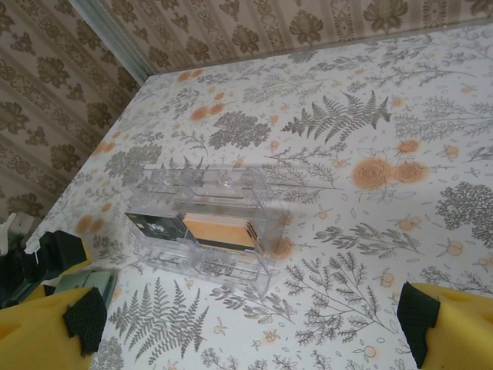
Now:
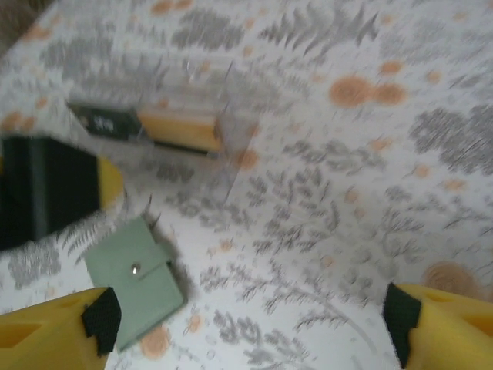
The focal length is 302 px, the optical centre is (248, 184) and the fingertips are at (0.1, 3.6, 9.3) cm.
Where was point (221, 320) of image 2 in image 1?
out of view
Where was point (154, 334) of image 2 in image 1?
out of view
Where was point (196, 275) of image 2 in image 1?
[245, 369]
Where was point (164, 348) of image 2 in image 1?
out of view
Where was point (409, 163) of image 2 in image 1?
[441, 241]
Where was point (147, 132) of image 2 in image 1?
[192, 233]
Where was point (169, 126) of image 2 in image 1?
[209, 227]
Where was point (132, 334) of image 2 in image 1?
out of view
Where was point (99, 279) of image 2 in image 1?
out of view
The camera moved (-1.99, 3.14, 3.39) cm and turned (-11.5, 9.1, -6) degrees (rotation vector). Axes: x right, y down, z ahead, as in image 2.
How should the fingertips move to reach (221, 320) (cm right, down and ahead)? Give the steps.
In image 1: out of view, so can't triangulate
Depth by eye ≈ 26.8 cm
Right of the camera = (x − centre x) × depth ÷ focal length = (221 − 248) × 26.8 ÷ 302 = -2.4 cm
Down from the camera = (y − centre y) × depth ÷ focal length = (320 − 184) × 26.8 ÷ 302 = 12.1 cm
Offset = (right, down, depth) − fingertips = (-2.4, 12.1, 26.8) − (0.1, 3.6, 9.3) = (-2.5, 8.5, 17.5) cm
Between the fingers? no
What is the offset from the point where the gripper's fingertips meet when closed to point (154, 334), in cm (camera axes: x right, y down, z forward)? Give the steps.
In image 1: out of view, so can't triangulate
Depth by eye ≈ 27.5 cm
Right of the camera ≈ -8.7 cm
Down from the camera ≈ 13.8 cm
Offset = (right, down, depth) − fingertips = (-8.7, 13.8, 27.5) − (0.1, 3.6, 9.3) = (-8.8, 10.2, 18.2) cm
Between the fingers? no
